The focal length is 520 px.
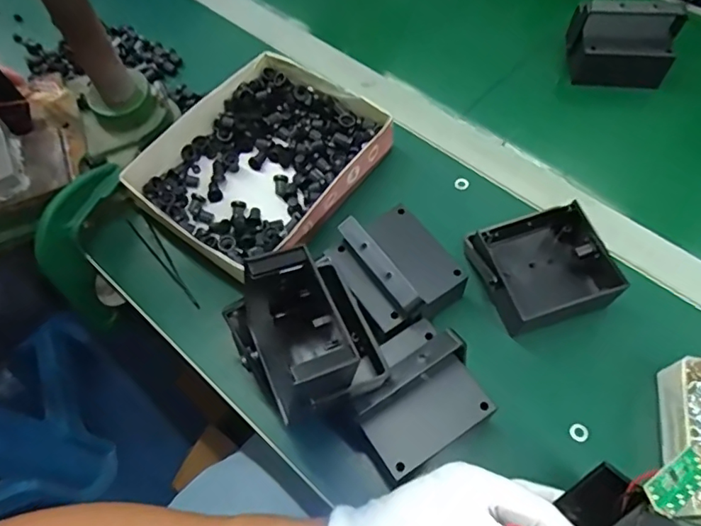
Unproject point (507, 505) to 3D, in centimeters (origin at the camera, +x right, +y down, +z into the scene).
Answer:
(8.7, 13.4, 29.1)

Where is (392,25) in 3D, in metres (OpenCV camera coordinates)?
(0.075, -0.427, 0.935)

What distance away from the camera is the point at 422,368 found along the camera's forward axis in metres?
0.34

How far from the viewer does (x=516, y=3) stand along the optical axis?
0.76 m

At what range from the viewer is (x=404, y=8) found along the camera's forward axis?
0.90m

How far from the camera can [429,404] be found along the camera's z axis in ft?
1.17

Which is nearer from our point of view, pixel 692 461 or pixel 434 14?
pixel 692 461

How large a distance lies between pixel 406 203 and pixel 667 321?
0.27 meters

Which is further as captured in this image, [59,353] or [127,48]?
[59,353]

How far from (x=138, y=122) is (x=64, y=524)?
0.34m

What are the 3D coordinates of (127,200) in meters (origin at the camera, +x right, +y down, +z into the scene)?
(-0.204, -0.058, 0.468)

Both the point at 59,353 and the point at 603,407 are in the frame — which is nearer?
the point at 603,407

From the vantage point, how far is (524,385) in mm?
403

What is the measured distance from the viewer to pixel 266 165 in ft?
1.62

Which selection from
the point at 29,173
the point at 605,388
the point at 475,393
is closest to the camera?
the point at 475,393

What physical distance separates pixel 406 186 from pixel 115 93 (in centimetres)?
30.1

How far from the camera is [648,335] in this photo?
1.331 feet

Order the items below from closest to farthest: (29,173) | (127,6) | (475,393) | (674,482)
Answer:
(674,482) < (475,393) < (29,173) < (127,6)

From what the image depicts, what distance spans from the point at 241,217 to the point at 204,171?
71 mm

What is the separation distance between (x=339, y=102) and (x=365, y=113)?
30mm

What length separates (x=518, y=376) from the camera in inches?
16.02

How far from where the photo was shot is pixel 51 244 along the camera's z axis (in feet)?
1.38

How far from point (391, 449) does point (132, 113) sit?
1.207 feet
